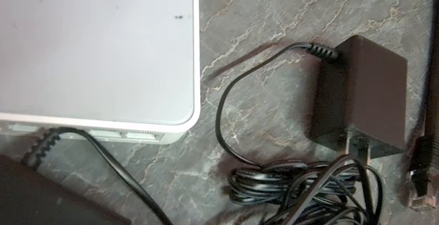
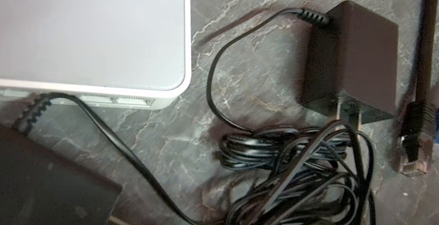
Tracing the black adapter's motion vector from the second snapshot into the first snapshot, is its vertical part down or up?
Down.
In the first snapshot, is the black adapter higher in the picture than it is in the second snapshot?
No.
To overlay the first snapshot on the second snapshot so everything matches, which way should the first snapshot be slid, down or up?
Up.
